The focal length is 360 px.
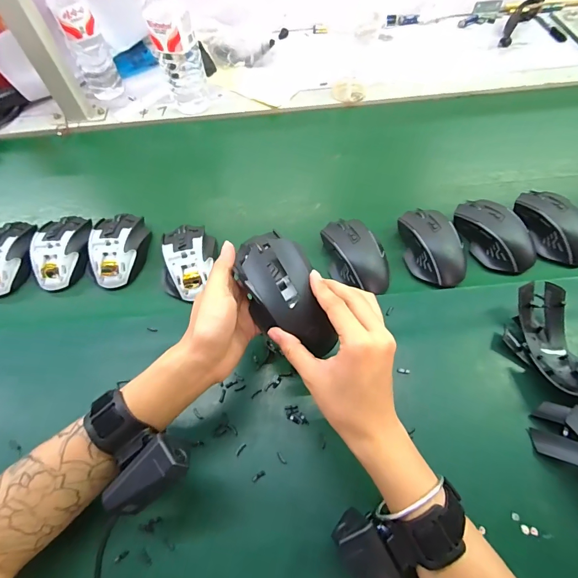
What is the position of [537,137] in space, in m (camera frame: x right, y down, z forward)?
(0.405, -0.247, 0.589)

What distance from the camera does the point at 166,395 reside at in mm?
292

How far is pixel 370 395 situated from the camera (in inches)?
10.67

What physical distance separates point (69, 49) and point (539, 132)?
0.820 m

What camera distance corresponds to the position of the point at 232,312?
309mm

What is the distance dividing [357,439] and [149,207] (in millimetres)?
727

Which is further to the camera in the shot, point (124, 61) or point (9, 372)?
point (124, 61)

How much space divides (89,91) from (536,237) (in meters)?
0.804

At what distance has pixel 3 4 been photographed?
0.514 metres

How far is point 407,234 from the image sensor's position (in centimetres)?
48.0

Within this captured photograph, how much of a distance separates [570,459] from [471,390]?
96 millimetres

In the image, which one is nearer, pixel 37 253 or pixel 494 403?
pixel 494 403

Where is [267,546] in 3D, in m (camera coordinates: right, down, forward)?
(-0.019, 0.228, 0.320)

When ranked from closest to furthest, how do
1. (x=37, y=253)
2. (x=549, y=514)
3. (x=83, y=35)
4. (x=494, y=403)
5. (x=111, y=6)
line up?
(x=549, y=514), (x=494, y=403), (x=37, y=253), (x=83, y=35), (x=111, y=6)

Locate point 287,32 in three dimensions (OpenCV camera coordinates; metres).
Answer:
(-0.004, -0.563, 0.793)

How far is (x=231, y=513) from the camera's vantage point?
33.5cm

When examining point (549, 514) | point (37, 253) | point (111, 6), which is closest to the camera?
point (549, 514)

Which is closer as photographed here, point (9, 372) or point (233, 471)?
point (233, 471)

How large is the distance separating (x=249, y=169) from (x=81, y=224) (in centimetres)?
41.3

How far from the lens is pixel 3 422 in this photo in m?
0.393

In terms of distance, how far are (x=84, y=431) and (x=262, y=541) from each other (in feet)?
0.597

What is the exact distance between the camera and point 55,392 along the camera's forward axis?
41.4 centimetres

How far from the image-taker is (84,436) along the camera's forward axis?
0.949 feet
